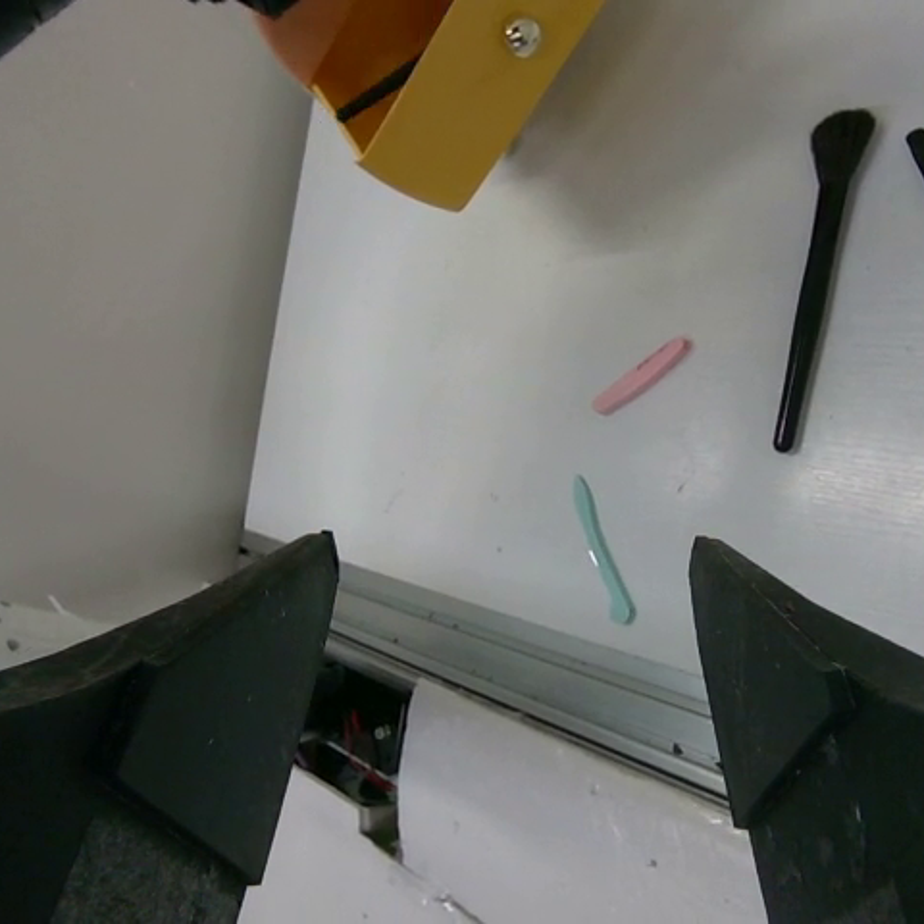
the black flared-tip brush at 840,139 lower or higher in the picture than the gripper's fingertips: higher
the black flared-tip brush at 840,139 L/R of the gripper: right
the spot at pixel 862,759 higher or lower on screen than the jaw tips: lower
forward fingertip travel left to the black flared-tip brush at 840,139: 319 mm
